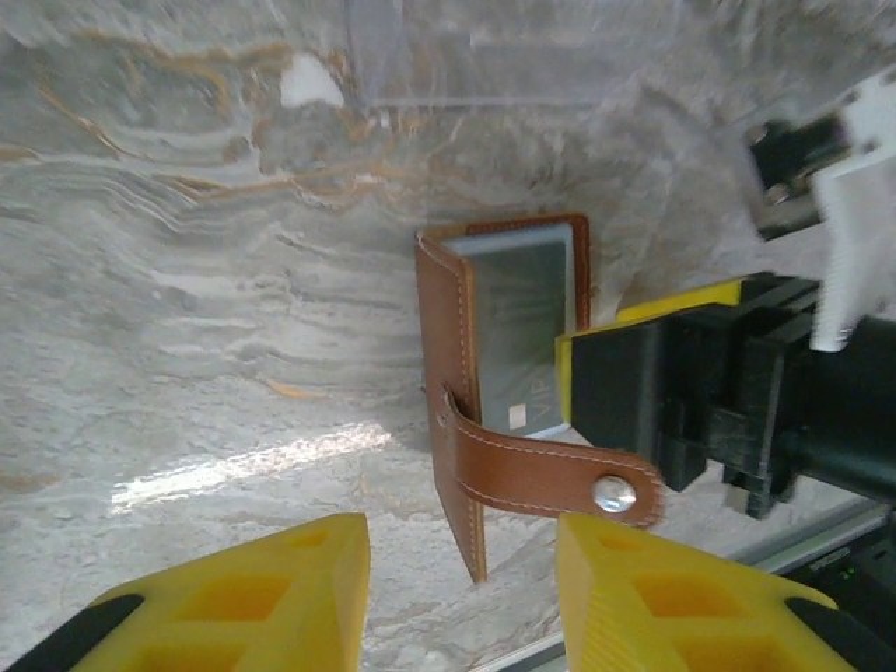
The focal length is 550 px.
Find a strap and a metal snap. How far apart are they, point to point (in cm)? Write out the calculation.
Strap: pixel (539, 478), depth: about 15.8 cm
Metal snap: pixel (612, 493), depth: about 14.6 cm
Offset across the image: about 1.8 cm
Depth offset = 15.8 - 14.6 = 1.2 cm
Straight-line distance = sqrt(offset across the image^2 + depth offset^2) = sqrt(1.8^2 + 1.2^2) = 2.2 cm
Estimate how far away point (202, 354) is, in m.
0.20
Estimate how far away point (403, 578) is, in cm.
26.2
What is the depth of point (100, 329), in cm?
18.3
